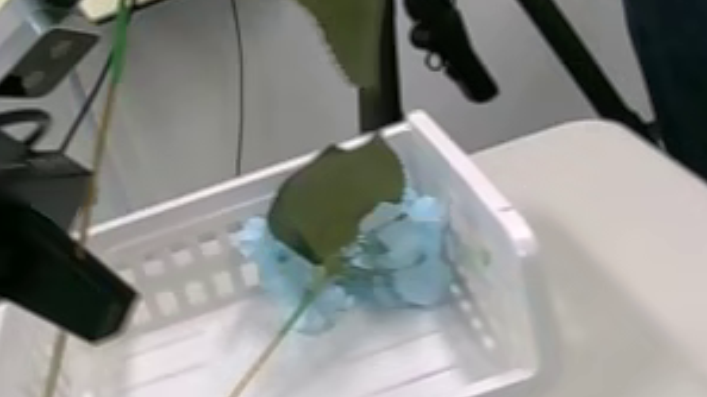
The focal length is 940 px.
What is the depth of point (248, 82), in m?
2.170
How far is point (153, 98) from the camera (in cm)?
212.7
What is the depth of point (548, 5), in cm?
120.5
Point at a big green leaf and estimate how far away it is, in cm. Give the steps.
Location: (324, 205)
Edges: (308, 164), (360, 223)
Span in the image = sqrt((360 - 308)**2 + (223 - 164)**2) = 79 px
True span ~ 5.7 cm
Depth = focal length * true span / span in the image = 940 * 5.7 / 79 = 67.8 cm
